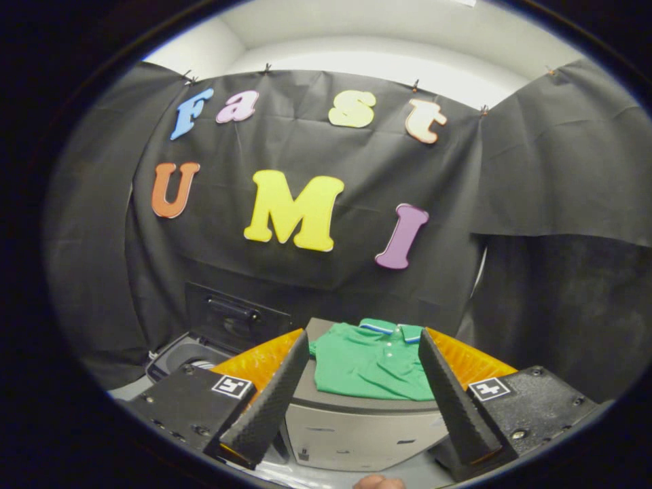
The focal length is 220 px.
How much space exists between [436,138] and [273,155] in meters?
0.70

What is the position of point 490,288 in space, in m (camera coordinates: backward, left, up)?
(-0.638, -0.611, -0.195)

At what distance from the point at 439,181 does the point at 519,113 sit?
1.791 feet

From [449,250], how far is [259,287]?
80.3 cm

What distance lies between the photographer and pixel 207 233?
87.4cm

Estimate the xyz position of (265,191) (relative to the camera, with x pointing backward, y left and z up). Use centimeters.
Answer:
(-82.8, 24.7, 23.9)

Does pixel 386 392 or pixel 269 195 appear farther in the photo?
pixel 269 195

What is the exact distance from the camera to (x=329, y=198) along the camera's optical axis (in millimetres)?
809

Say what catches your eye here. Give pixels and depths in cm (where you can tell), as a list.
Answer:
- black cloth wall (310, 272): 85.1 cm
- person (377, 482)
- small square black-and-white marker (232, 386): 6.6 cm
- green polo shirt (371, 363): 32.1 cm
- washing machine (191, 356)

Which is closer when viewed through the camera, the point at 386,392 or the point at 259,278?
the point at 386,392

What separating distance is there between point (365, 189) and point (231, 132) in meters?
0.72

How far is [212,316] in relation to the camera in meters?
0.57

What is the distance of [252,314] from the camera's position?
542mm

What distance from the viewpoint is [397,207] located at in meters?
0.80

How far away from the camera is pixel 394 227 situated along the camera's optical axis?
0.81m

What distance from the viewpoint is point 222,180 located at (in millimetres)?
853

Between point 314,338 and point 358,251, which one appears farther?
point 358,251

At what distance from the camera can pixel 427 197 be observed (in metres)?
0.78
